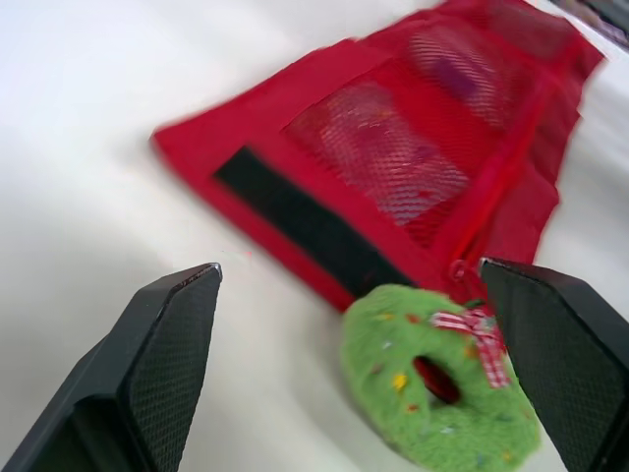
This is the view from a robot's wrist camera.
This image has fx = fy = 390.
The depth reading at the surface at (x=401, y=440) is 0.120 m.
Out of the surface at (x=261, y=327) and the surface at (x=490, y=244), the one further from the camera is the surface at (x=490, y=244).
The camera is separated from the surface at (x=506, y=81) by 0.281 m.
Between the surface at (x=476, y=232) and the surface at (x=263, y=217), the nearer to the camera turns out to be the surface at (x=263, y=217).
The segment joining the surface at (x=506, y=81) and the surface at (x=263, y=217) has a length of 0.230 m.
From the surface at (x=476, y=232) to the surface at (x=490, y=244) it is 0.012 m.
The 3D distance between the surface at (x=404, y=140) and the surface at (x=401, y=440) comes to 0.148 m.
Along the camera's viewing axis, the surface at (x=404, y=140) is 0.210 m out.
